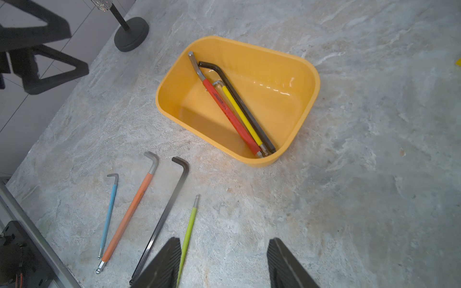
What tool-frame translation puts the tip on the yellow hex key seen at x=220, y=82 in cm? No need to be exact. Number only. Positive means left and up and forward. [+1, +6, +30]
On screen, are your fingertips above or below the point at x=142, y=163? below
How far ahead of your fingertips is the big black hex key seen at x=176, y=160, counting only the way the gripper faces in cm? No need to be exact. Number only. 21
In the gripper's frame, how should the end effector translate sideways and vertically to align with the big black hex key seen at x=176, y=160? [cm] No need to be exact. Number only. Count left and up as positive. [+9, -7]
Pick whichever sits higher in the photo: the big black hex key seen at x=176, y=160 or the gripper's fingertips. the big black hex key seen at x=176, y=160
